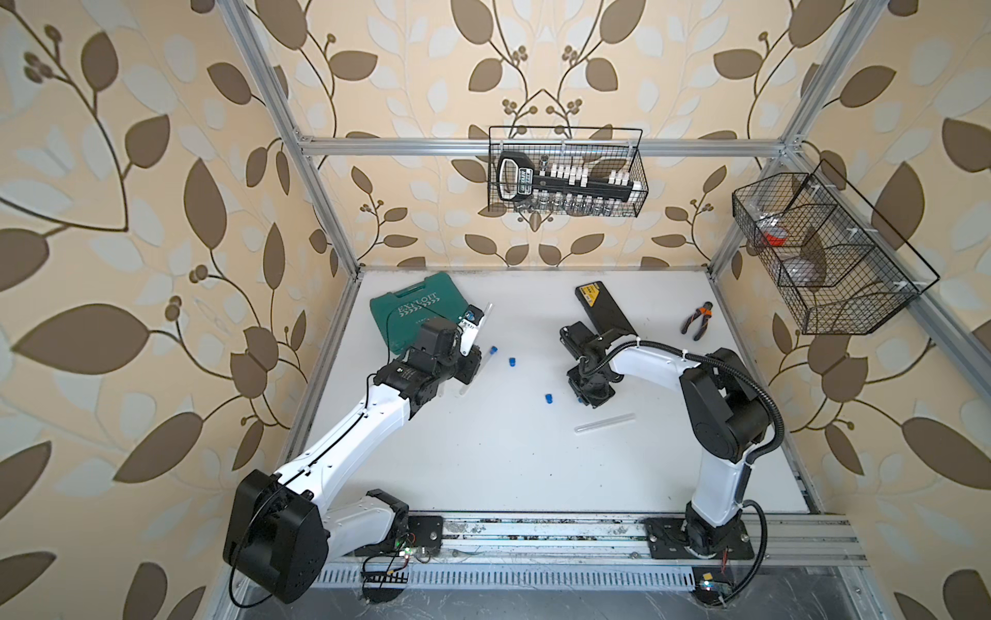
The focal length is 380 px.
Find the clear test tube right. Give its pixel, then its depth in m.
(630, 415), 0.925 m
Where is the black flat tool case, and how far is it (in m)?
(601, 309), 1.100 m
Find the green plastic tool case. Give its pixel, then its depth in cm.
(401, 318), 105.0 cm
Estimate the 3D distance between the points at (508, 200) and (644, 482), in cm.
71.4
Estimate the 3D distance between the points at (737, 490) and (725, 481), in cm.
5.0
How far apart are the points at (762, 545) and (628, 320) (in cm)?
56.9
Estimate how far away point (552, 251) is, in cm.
121.4
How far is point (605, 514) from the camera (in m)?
0.788
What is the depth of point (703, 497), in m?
0.630
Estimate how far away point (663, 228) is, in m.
1.133
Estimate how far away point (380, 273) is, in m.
1.230
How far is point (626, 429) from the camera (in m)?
0.902
